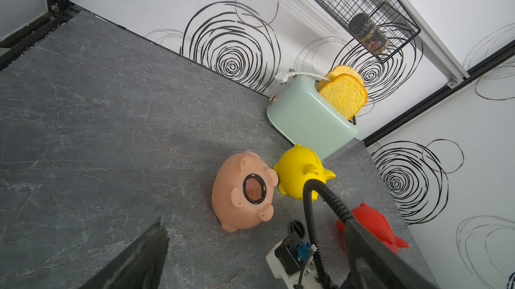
Prompt: Tell me whether the jaws would still fall short of the yellow piggy bank near x=301, y=173 once pushed 20 inches along their axis. True or false?
Response: False.

Prompt: From the jaws, how far left or right is the pale pink piggy bank near x=237, y=193? Reply in plain English.
Response: The sideways correction needed to align the end effector with the pale pink piggy bank near x=237, y=193 is 1 inch to the left.

Prompt: Test item: indicate whether the yellow piggy bank near x=301, y=173 is located left or right of the gripper. Reply in plain English.
Response: Relative to the end effector, the yellow piggy bank near x=301, y=173 falls on the right.

Prompt: What distance along the pointing axis separates the jaws from the pale pink piggy bank near x=237, y=193? Reply in plain English.
Response: The along-axis distance from the fingertips to the pale pink piggy bank near x=237, y=193 works out to 6 inches.

